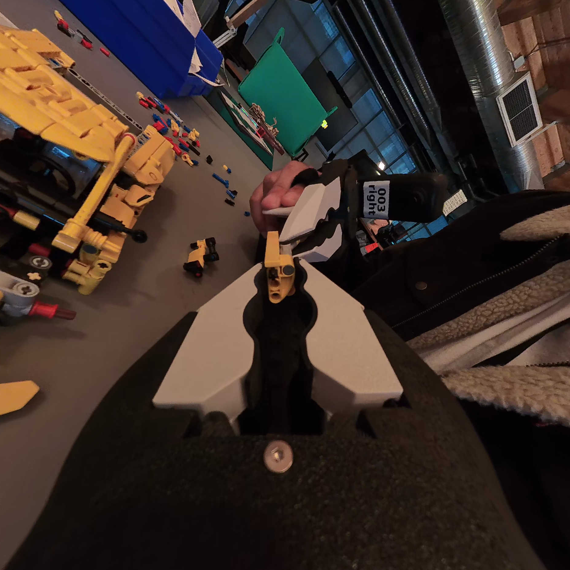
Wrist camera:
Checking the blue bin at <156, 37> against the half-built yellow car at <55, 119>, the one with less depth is the half-built yellow car.
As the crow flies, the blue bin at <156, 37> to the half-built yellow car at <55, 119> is 36.4 cm.
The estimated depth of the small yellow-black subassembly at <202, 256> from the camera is 22.6 cm.
